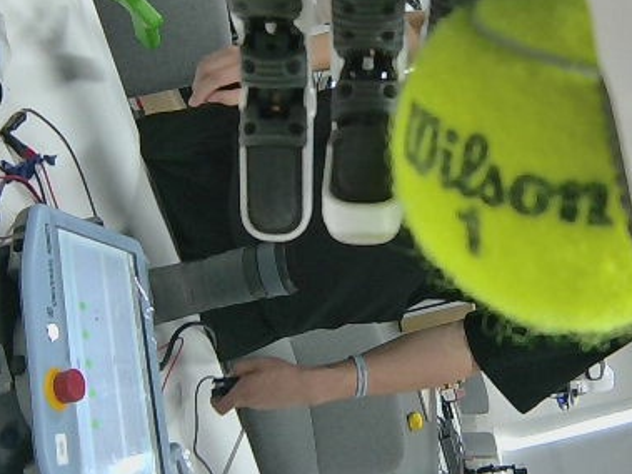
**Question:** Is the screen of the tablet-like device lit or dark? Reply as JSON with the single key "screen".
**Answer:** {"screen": "lit"}

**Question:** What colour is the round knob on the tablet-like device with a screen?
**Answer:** Red

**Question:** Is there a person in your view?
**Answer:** Yes, there is.

**Question:** How much distance separates the camera from the spot at pixel (x=519, y=174) in mm?
**Answer:** 103 mm

